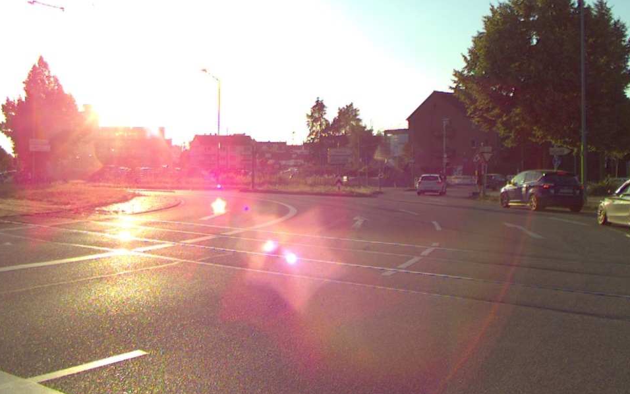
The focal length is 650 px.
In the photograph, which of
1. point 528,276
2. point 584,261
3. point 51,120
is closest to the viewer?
point 528,276

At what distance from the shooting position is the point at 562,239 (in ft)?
45.9

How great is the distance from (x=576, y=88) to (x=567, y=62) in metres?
2.63

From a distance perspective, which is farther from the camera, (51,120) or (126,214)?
(51,120)

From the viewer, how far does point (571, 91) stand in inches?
1369

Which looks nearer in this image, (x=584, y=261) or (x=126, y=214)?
(x=584, y=261)

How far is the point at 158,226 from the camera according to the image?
1365 cm

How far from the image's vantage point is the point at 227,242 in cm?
1121

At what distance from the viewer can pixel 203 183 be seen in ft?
189

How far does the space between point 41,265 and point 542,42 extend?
30.7 m

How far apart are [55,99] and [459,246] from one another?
2724 inches

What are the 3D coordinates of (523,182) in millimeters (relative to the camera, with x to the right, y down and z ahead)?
(8238, -613, 28301)

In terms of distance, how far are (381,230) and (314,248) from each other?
11.6ft

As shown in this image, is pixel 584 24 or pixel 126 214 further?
pixel 584 24

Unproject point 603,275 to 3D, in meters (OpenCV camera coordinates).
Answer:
(3.80, 1.00, 9.70)

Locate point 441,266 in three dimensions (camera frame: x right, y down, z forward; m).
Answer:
(1.76, 0.96, 9.95)

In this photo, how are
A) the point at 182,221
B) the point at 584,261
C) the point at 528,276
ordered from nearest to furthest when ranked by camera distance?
1. the point at 528,276
2. the point at 584,261
3. the point at 182,221

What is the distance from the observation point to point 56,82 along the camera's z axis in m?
73.0

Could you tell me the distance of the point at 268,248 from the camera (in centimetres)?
1100

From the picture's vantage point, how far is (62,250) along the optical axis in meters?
9.75

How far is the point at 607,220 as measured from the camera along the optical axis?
781 inches

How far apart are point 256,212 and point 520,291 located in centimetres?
1100

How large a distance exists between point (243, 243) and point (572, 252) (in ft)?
18.4
